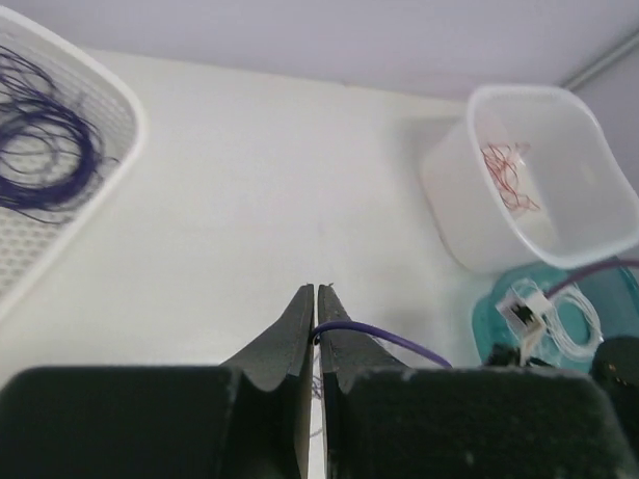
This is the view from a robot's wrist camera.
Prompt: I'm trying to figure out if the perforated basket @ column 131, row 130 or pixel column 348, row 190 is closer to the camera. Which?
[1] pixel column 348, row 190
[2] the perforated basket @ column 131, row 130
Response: [2] the perforated basket @ column 131, row 130

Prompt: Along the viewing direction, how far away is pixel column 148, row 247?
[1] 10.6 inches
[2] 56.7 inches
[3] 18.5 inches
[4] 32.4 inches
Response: [3] 18.5 inches

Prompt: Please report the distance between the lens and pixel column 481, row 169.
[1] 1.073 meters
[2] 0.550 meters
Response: [2] 0.550 meters

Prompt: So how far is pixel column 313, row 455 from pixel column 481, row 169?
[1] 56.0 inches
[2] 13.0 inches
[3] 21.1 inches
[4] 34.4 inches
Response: [3] 21.1 inches

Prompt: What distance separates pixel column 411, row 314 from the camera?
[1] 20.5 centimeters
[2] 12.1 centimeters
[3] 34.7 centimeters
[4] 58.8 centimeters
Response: [4] 58.8 centimeters

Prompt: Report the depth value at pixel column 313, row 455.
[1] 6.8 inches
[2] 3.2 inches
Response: [2] 3.2 inches

